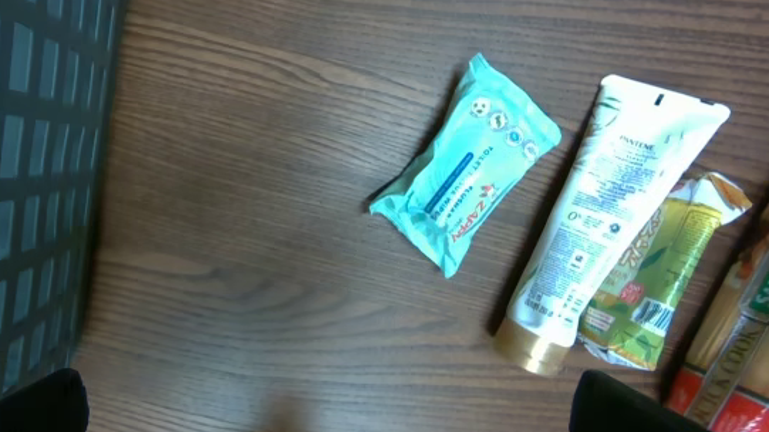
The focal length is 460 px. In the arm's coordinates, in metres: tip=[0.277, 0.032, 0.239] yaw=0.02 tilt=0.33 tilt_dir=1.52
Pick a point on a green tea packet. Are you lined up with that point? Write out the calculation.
Green tea packet: pixel (624, 323)
Where the gripper would land: (312, 235)
Offset right in the picture: about 0.207 m
Offset up in the picture: about -0.049 m
Picture right, in the arm's axes = (cos(yaw), sin(yaw)) = (cos(0.02), sin(0.02)) = (1.000, 0.020)
Picture up, in the arm's axes = (-sin(yaw), cos(yaw)) = (-0.020, 1.000)
Move = offset right * picture right + offset up * picture up = 0.207 * (1.000, 0.020) + (-0.049) * (-0.020, 1.000) = (0.208, -0.045) m
Target = tip + move = (0.277, 0.032) + (0.208, -0.045) = (0.485, -0.013) m
Length of the move = sqrt(0.208^2 + (-0.045)^2) = 0.213 m
Lined up (within 0.02 m)? 0.213 >= 0.02, so no
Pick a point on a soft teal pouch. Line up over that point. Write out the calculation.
Soft teal pouch: pixel (498, 134)
Where the gripper would land: (312, 235)
Offset right in the picture: about 0.121 m
Offset up in the picture: about 0.074 m
Picture right, in the arm's axes = (cos(yaw), sin(yaw)) = (cos(0.02), sin(0.02)) = (1.000, 0.020)
Picture up, in the arm's axes = (-sin(yaw), cos(yaw)) = (-0.020, 1.000)
Move = offset right * picture right + offset up * picture up = 0.121 * (1.000, 0.020) + 0.074 * (-0.020, 1.000) = (0.120, 0.076) m
Target = tip + move = (0.277, 0.032) + (0.120, 0.076) = (0.397, 0.108) m
Length of the move = sqrt(0.120^2 + 0.076^2) = 0.142 m
Lined up before moving (within 0.02 m)? 0.142 >= 0.02, so no
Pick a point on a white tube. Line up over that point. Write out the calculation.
White tube: pixel (653, 125)
Where the gripper would land: (312, 235)
Offset right in the picture: about 0.229 m
Offset up in the picture: about 0.081 m
Picture right, in the arm's axes = (cos(yaw), sin(yaw)) = (cos(0.02), sin(0.02)) = (1.000, 0.020)
Picture up, in the arm's axes = (-sin(yaw), cos(yaw)) = (-0.020, 1.000)
Move = offset right * picture right + offset up * picture up = 0.229 * (1.000, 0.020) + 0.081 * (-0.020, 1.000) = (0.227, 0.086) m
Target = tip + move = (0.277, 0.032) + (0.227, 0.086) = (0.504, 0.118) m
Length of the move = sqrt(0.227^2 + 0.086^2) = 0.243 m
Lined up before moving (within 0.02 m)? 0.243 >= 0.02, so no
